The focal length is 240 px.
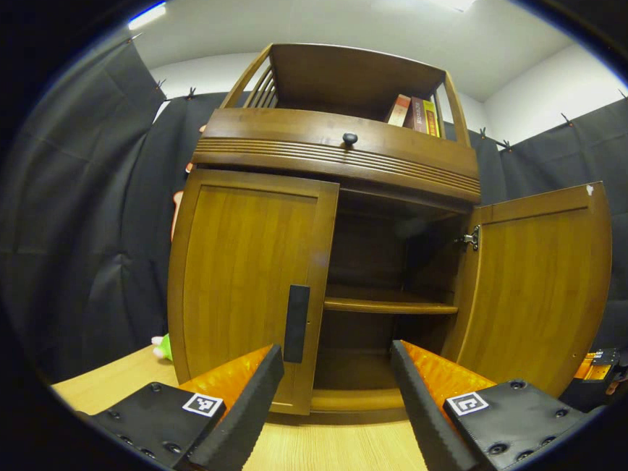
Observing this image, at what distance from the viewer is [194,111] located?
95.1 cm

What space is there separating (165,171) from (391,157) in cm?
102.9

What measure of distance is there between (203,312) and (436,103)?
89.2 cm

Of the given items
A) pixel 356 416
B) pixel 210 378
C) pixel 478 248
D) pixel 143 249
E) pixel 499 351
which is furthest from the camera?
pixel 143 249

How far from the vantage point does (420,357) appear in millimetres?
108

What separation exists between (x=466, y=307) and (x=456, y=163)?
0.323 m

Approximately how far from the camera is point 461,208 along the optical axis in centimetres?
38.4

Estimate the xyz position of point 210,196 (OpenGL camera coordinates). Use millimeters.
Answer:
(-187, 80, -381)

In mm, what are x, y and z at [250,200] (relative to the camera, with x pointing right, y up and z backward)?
(-109, 68, -384)

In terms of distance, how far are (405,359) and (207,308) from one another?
362 millimetres

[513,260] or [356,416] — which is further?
[356,416]

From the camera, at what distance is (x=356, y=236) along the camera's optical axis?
73.0cm

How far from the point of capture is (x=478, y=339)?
283 millimetres

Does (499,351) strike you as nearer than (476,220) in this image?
Yes

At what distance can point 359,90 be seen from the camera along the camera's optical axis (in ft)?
2.264

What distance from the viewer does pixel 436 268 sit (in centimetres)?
51.2

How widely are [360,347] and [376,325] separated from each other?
0.360 feet

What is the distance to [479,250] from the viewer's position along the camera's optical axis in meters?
0.332

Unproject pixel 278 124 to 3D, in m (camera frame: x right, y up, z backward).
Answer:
(-0.071, 0.240, -0.394)

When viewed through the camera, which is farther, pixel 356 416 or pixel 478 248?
pixel 356 416

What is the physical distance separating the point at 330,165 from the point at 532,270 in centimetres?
37.3

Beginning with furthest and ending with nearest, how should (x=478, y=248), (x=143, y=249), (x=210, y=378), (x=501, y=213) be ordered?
(x=143, y=249)
(x=478, y=248)
(x=501, y=213)
(x=210, y=378)

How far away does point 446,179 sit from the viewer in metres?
0.379
